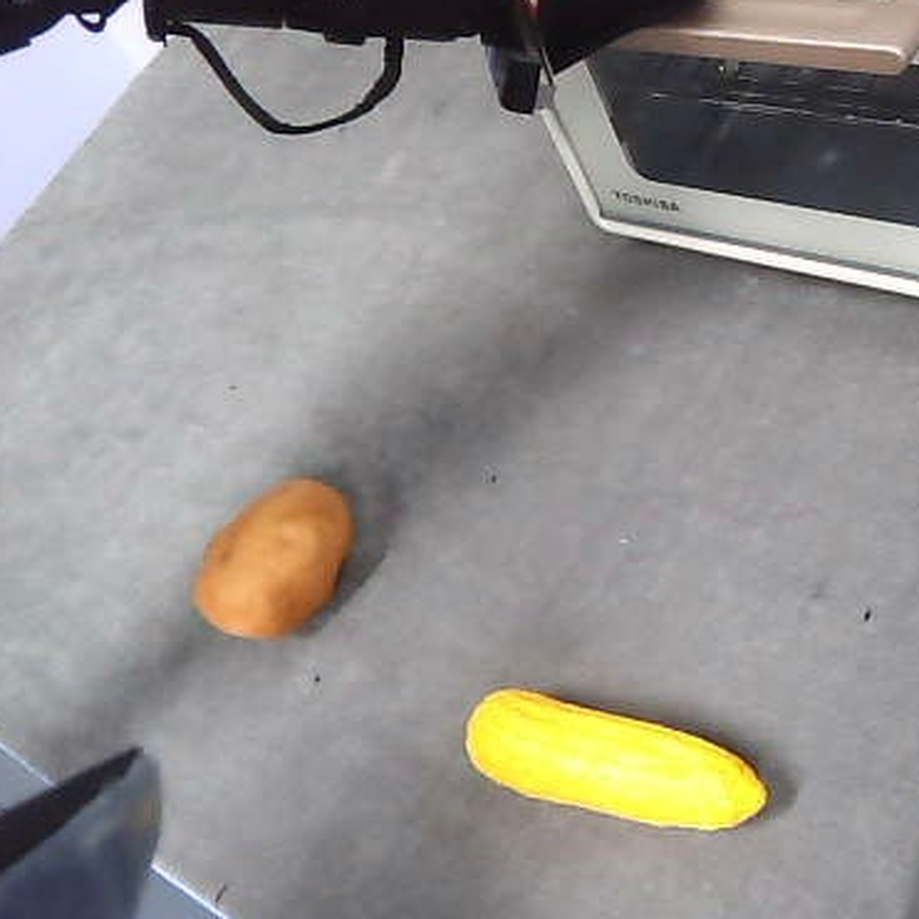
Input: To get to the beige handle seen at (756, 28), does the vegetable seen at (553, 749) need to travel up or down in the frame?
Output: up
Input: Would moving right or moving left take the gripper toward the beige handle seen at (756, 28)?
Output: right
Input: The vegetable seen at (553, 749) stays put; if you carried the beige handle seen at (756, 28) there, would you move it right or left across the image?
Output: left
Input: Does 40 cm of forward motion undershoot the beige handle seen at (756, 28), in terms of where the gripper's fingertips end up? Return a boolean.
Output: false
